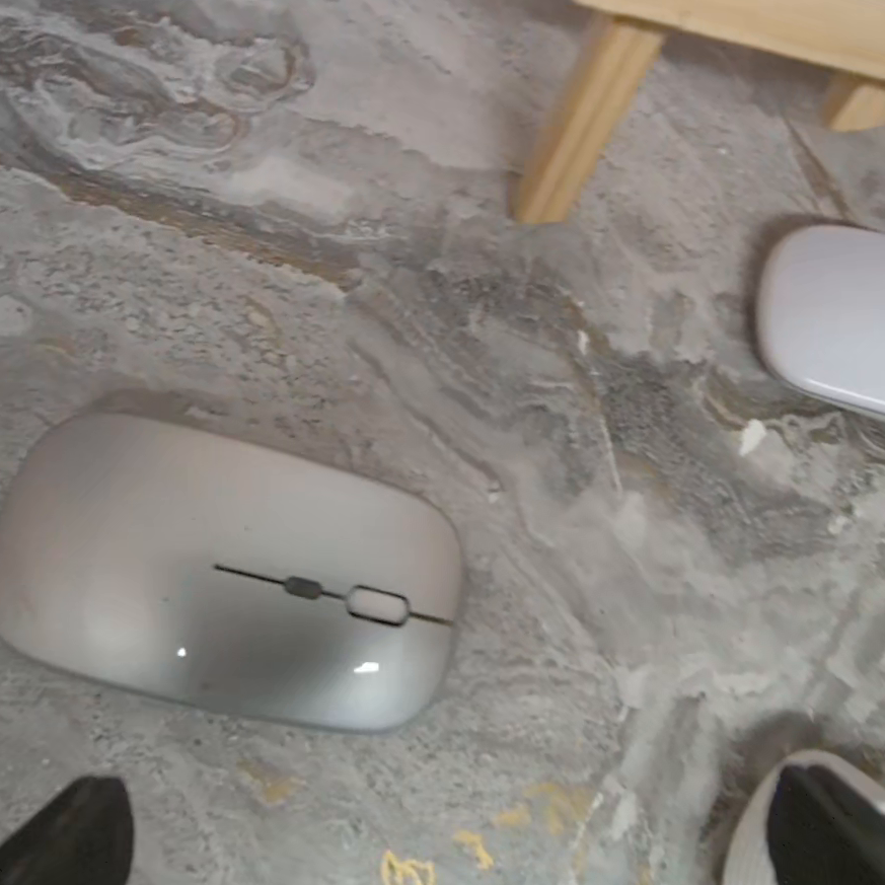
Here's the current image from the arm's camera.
Okay, and how long is the silver mouse? In m, please.
0.105

Where along the depth axis is the silver mouse, counting from the camera? In m, please.
0.150

